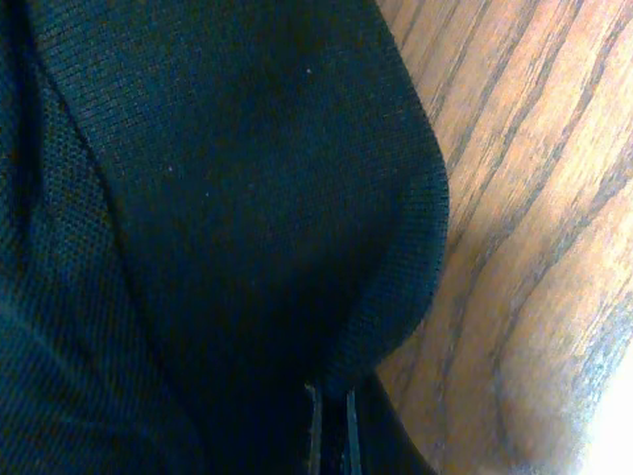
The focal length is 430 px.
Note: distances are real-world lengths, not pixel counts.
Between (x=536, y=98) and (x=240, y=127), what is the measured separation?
2.54 inches

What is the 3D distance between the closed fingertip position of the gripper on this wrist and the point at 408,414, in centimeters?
1.9

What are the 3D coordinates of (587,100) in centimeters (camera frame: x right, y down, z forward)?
(5.7, -2.9, 8.7)

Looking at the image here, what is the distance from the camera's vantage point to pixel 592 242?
8.5cm

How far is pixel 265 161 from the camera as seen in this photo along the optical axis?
0.090 metres

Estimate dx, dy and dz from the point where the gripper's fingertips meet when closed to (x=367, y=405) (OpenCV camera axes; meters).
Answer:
(0.005, -0.006, -0.023)

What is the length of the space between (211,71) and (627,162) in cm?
8.6

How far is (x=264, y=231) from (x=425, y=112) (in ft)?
0.158

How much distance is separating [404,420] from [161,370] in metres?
0.056

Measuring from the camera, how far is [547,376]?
87mm

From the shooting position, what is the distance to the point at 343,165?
91 millimetres

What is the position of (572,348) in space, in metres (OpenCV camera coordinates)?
(0.053, 0.023, 0.085)

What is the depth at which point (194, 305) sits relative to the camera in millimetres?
93

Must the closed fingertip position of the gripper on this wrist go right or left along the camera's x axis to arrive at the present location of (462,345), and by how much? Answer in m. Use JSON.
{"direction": "right", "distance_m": 0.029}

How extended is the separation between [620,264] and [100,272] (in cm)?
10.5

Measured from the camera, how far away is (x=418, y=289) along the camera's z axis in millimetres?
91

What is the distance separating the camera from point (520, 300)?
0.090 m

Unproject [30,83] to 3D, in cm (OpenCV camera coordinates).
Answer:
(-5.7, -3.1, 8.7)

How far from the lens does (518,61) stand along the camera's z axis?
0.094 m

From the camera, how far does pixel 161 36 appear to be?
84 mm

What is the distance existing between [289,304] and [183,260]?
0.080 ft
